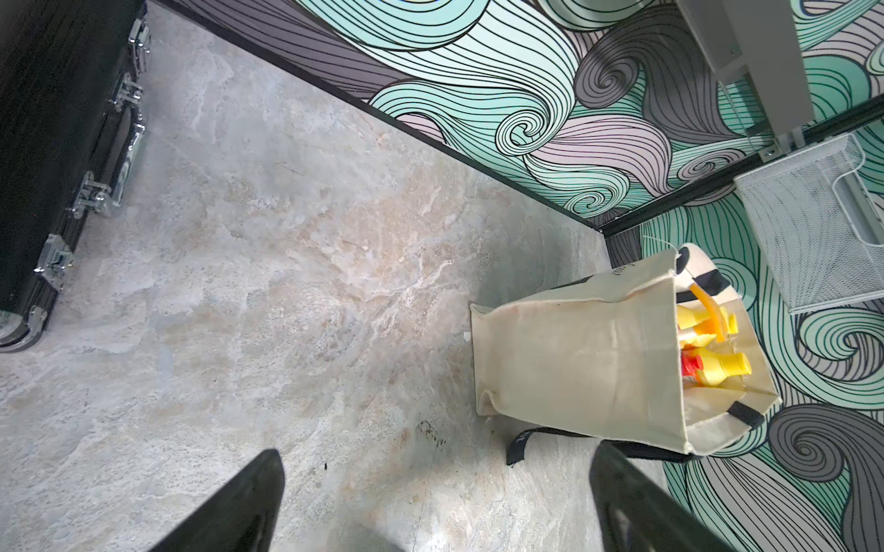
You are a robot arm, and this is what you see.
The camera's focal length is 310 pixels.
In this picture, how far from the camera is the cream shopping bag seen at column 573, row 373 in mm?
329 mm
how much left or right till im lined up with the cream shopping bag
In mm, please.
147 mm to the right
